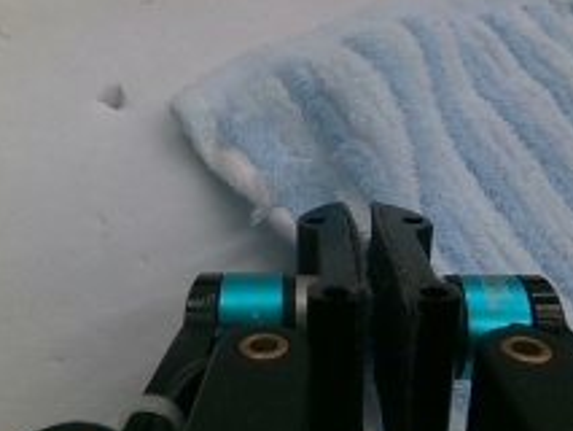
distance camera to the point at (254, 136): 130 millimeters
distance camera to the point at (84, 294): 103 millimeters
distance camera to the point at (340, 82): 141 millimeters
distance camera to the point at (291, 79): 140 millimeters
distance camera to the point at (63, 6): 138 millimeters
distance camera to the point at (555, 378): 63 millimeters
